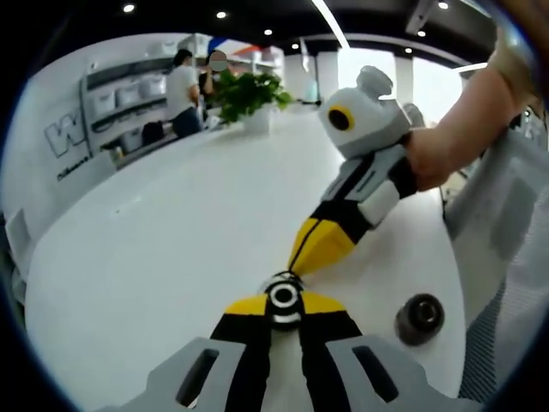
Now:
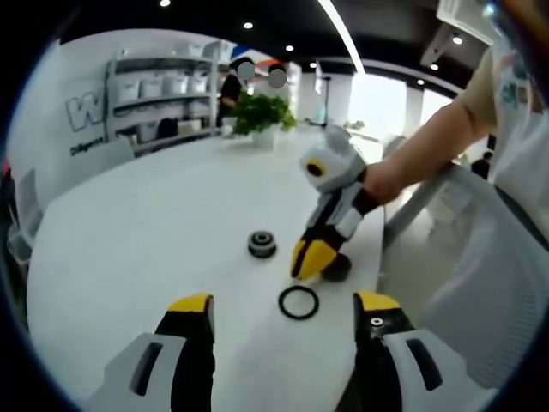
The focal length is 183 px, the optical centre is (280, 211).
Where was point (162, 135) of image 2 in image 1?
[148, 141]
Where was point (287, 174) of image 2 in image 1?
[295, 160]
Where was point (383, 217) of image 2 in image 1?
[434, 207]
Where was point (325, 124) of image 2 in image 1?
[319, 101]
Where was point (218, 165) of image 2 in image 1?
[204, 162]
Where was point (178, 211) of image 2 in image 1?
[150, 242]
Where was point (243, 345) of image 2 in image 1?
out of view
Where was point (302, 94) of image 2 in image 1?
[288, 77]
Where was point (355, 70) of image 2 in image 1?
[339, 46]
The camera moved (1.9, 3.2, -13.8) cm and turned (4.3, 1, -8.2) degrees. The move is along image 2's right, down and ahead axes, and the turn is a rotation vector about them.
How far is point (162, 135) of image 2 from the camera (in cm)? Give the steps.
Match in image 1: (148, 141)
Lens distortion: too large to triangulate
Depth by eye ≈ 173.4 cm
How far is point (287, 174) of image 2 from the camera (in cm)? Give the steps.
Match in image 1: (295, 160)
Lens distortion: small
Without the rotation = (295, 160) rotated by (-4.3, -1, 8.2) degrees = (298, 177)
Shift in x = 298 - 287 = 11 px
Pixels from centre = 298 - 280 = 18 px
Depth = (focal length · move right - pixels from centre · move ahead) / shift = (183 · 1.9 - 18 · (-13.8)) / 11 = (347.7 - (-248.4)) / 11 = 596.1 / 11 = 54.2 cm
